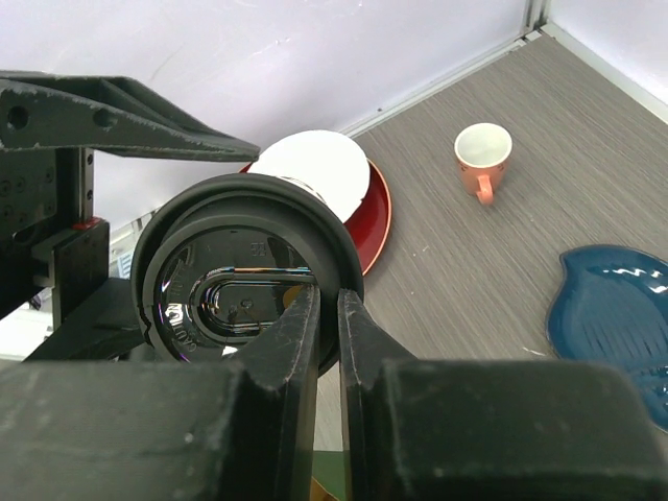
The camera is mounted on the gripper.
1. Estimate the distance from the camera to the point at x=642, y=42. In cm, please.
56.3cm
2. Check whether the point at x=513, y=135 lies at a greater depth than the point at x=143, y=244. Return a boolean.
true
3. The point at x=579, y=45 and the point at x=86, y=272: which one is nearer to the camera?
the point at x=86, y=272
